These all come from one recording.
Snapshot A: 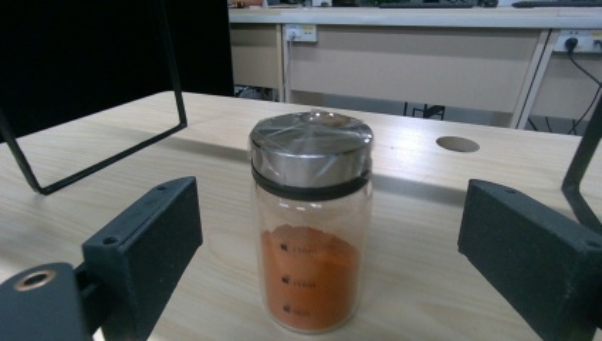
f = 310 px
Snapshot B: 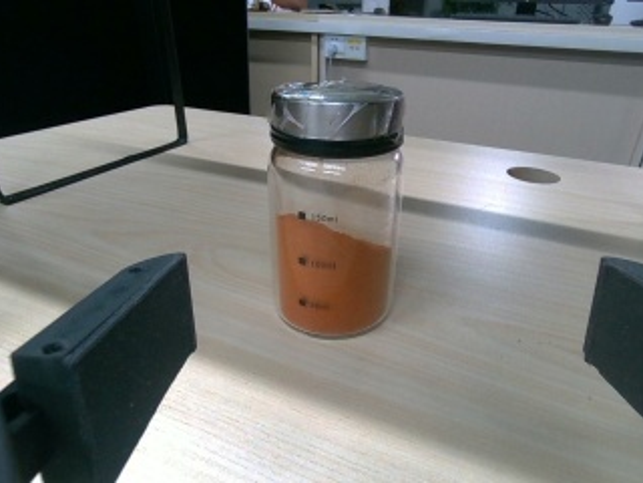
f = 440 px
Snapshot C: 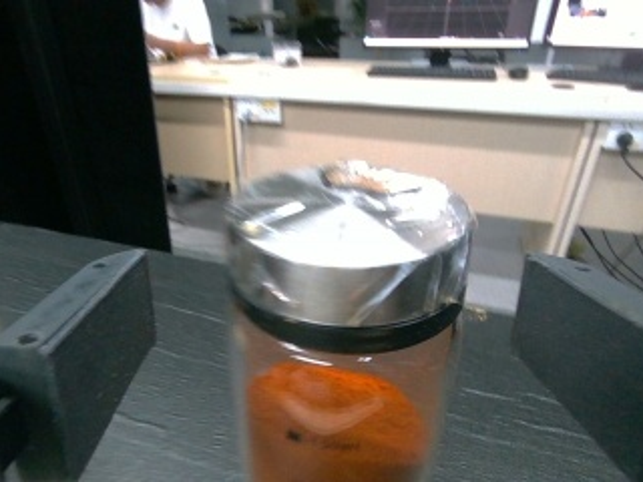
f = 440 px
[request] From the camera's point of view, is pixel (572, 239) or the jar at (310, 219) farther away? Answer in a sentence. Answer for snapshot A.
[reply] Looking at the jar at (310, 219) and pixel (572, 239), the one further back is the jar at (310, 219).
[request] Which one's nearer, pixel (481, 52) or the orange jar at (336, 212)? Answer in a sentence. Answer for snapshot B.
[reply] Of pixel (481, 52) and the orange jar at (336, 212), the camera is closer to the orange jar at (336, 212).
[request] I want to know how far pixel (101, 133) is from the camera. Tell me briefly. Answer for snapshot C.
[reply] The camera sees pixel (101, 133) at a depth of 114 centimeters.
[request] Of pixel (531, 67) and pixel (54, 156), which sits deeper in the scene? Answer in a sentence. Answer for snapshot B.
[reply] Given pixel (531, 67) and pixel (54, 156), the farther one from the lens is pixel (531, 67).
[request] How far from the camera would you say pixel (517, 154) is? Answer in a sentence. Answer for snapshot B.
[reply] Seen from the camera, pixel (517, 154) lies at a depth of 52 centimeters.
